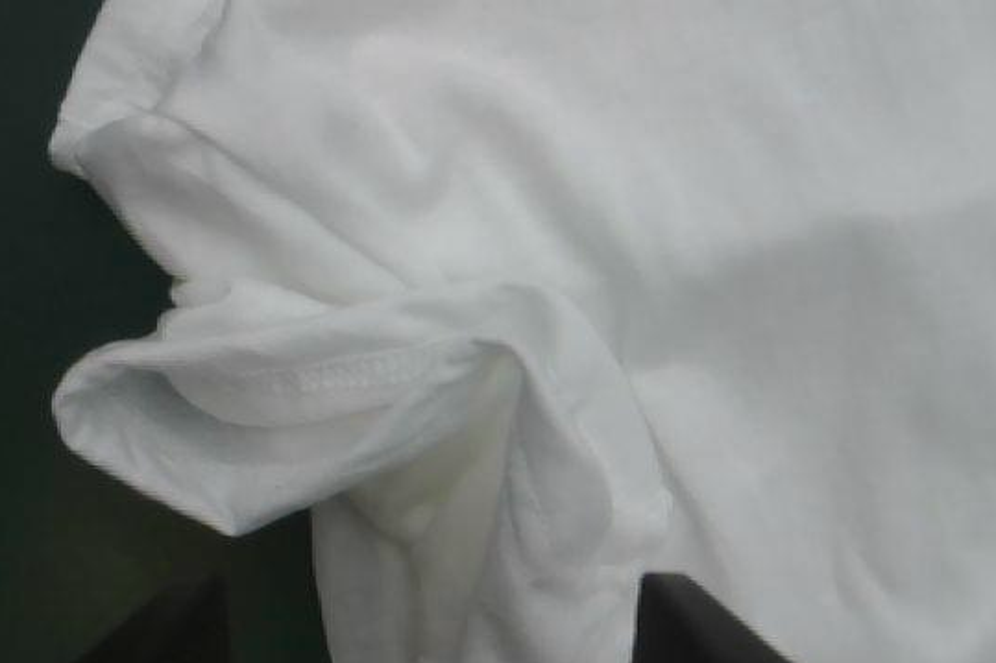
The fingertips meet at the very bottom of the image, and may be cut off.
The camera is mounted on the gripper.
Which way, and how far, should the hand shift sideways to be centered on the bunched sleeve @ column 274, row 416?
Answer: Approximately 3.4 centimeters left.
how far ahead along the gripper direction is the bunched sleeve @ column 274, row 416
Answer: About 7.7 centimeters along the axis.
